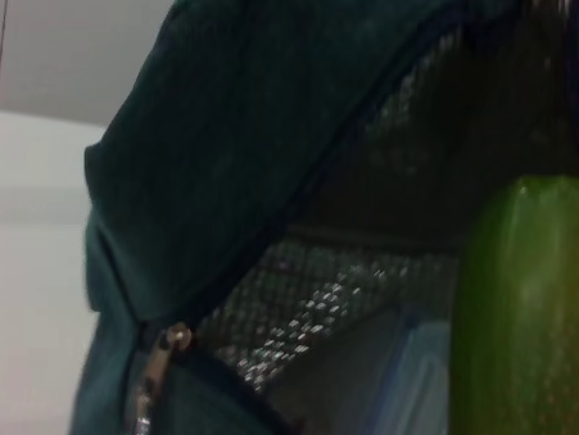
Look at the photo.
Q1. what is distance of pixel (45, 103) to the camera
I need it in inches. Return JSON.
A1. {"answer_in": 51.6}

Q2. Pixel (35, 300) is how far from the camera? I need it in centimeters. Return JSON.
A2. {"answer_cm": 47.1}

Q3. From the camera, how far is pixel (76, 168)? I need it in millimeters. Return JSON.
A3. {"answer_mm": 663}

